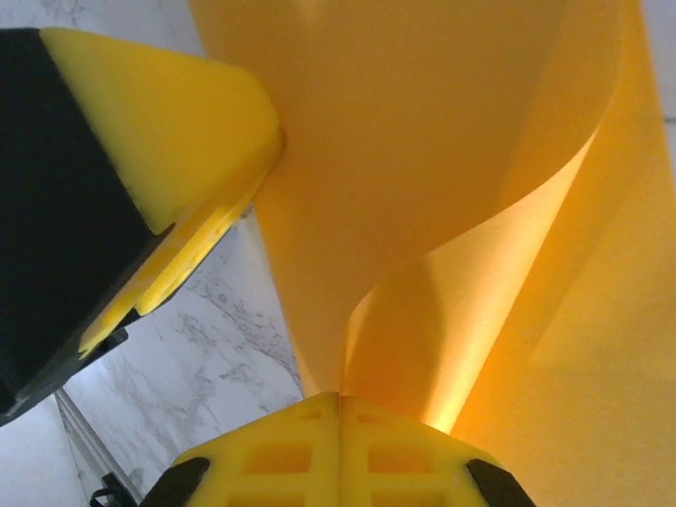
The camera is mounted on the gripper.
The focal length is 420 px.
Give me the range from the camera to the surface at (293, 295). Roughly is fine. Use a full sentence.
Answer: The distance between the lens and the surface at (293, 295) is 124 mm.
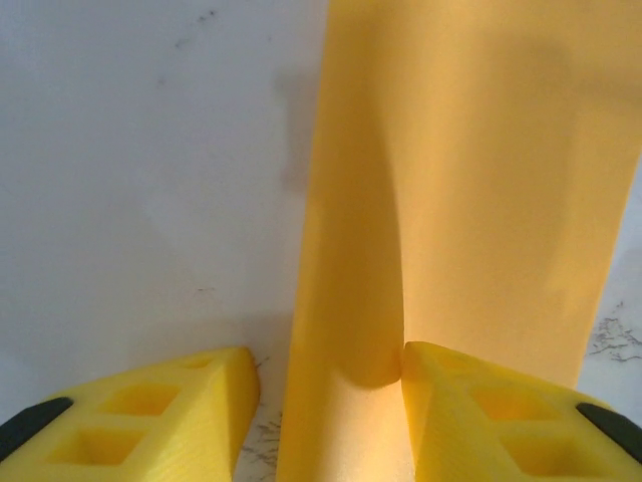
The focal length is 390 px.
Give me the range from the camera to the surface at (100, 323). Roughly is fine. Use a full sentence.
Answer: The distance between the lens and the surface at (100, 323) is 80 mm.
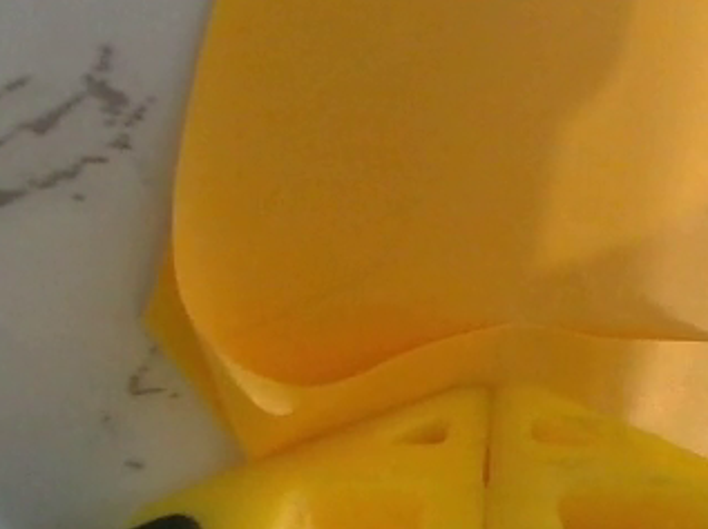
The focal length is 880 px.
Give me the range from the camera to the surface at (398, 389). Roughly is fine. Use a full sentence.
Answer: The distance between the lens and the surface at (398, 389) is 83 mm.
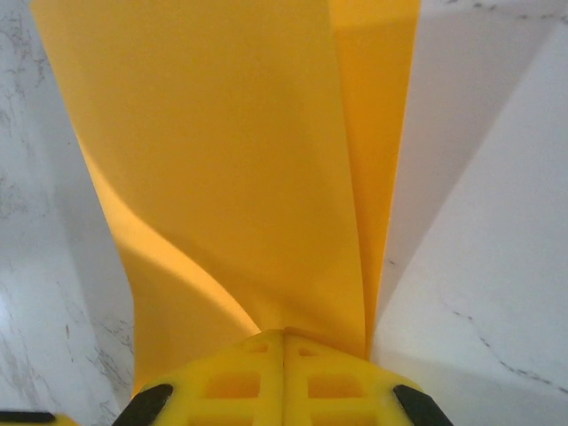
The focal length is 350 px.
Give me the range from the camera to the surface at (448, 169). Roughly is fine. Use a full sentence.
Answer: The distance between the lens and the surface at (448, 169) is 64 mm.
